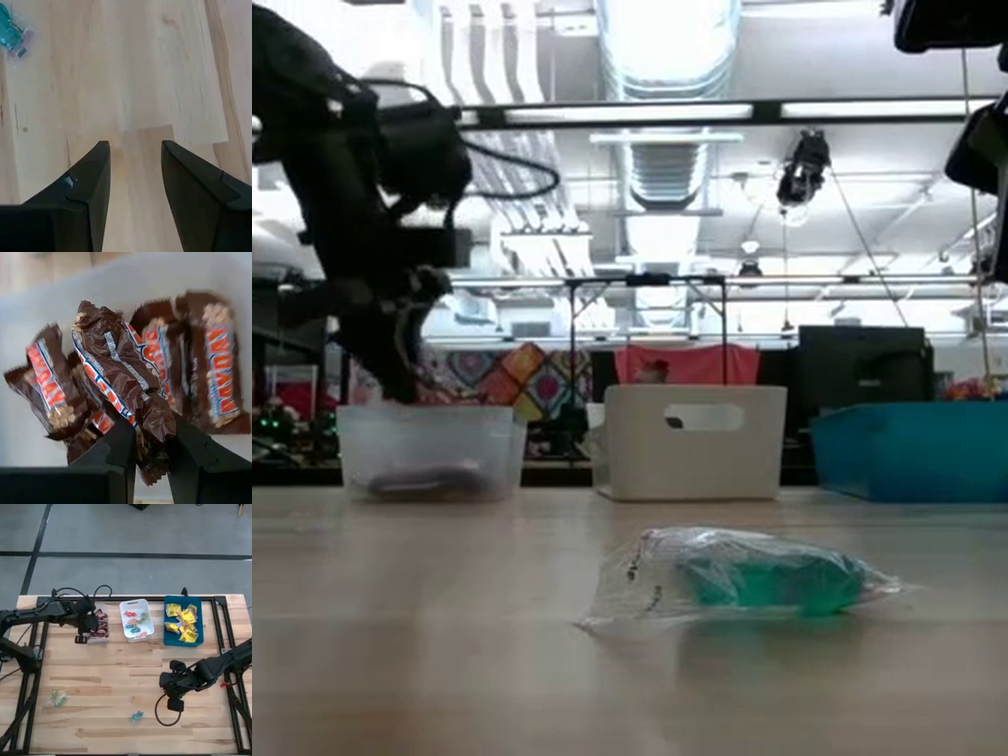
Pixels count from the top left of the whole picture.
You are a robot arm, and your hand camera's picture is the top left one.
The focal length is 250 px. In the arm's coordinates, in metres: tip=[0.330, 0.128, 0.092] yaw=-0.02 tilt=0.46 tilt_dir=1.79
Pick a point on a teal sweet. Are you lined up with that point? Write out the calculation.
Teal sweet: at (1, 25)
Where the gripper would land: (145, 144)
Error right in the image: about -0.117 m
Error up in the image: about 0.098 m
Image right, in the arm's axes = (cos(yaw), sin(yaw)) = (cos(-0.02), sin(-0.02)) = (1.000, -0.020)
Image up, in the arm's axes = (-sin(yaw), cos(yaw)) = (0.020, 1.000)
Move = error right * image right + error up * image up = -0.117 * (1.000, -0.020) + 0.098 * (0.020, 1.000) = (-0.115, 0.100) m
New position = tip + move = (0.330, 0.128) + (-0.115, 0.100) = (0.215, 0.228) m
Length of the move = sqrt((-0.115)^2 + 0.100^2) = 0.152 m
Lined up (within 0.02 m)? 0.152 >= 0.02, so no
